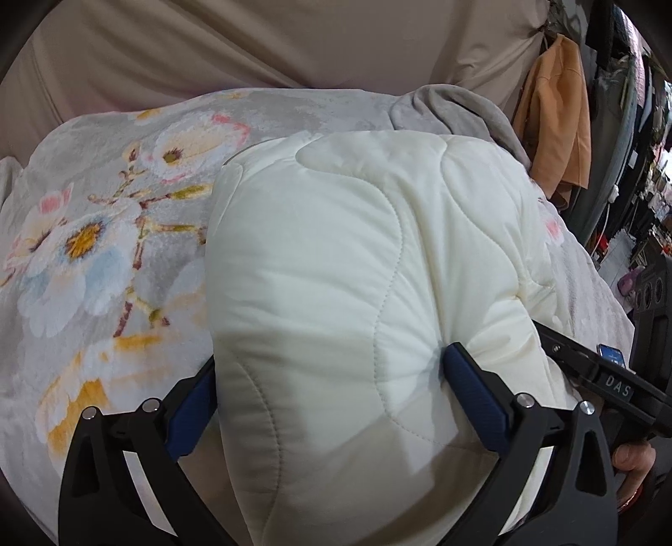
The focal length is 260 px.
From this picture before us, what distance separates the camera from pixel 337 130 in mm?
392

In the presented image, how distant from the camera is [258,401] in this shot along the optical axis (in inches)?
3.73

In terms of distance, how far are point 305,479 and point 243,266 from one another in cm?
9.5

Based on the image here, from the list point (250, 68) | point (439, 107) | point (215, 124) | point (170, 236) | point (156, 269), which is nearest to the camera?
point (156, 269)

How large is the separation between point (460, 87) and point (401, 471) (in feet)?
2.178

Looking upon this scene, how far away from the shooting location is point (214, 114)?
1.155ft

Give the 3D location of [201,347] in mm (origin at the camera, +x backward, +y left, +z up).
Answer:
(-167, 97, -53)

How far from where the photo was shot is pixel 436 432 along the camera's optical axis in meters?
0.090

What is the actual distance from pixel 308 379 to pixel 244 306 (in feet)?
0.130

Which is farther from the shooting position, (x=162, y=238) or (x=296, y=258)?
(x=162, y=238)

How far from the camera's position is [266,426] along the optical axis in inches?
3.58

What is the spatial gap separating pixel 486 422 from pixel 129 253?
0.306 m

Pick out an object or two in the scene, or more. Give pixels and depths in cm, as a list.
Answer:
- cream quilted garment (357, 269): 10.9 cm

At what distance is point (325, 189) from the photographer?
0.123 meters

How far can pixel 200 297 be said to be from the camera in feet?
0.631

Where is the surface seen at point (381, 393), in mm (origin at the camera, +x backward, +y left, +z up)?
(-96, -19, -48)

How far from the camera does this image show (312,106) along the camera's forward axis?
0.422m

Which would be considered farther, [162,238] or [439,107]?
[439,107]
